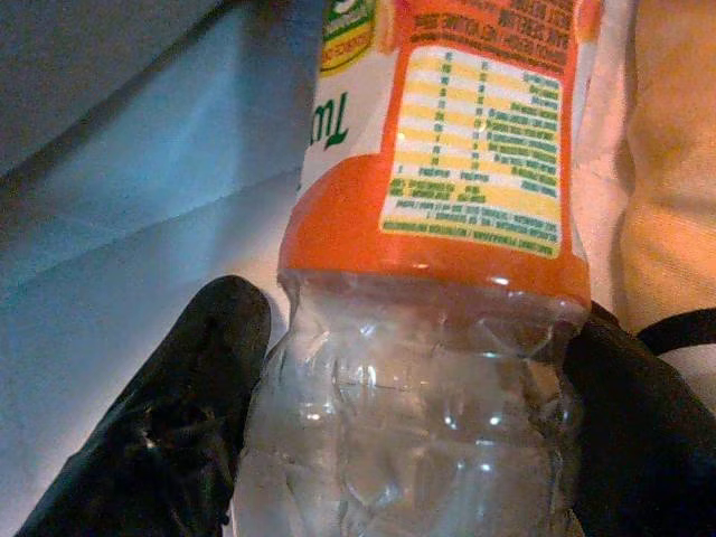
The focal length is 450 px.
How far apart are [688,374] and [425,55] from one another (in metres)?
0.071

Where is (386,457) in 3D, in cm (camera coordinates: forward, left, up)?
(6.6, -0.4, -2.8)

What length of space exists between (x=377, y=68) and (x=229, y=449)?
63 millimetres

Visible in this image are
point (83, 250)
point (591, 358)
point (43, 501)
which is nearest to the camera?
point (43, 501)

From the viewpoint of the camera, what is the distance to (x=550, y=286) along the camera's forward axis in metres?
0.066

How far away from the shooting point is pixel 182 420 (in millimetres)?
63

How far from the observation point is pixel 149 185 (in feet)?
0.372

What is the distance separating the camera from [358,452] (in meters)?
0.066

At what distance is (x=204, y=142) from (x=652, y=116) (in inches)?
4.32

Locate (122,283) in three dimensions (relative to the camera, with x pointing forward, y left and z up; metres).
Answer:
(0.106, 0.055, -0.005)

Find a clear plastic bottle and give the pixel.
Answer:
[437,224]

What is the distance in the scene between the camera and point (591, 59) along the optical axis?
3.21 inches

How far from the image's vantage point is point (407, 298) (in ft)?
0.214

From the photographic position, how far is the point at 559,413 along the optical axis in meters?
0.071

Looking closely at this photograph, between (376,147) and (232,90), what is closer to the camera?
(376,147)

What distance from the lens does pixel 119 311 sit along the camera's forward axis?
0.339ft

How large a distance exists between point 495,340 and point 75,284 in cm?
9.5
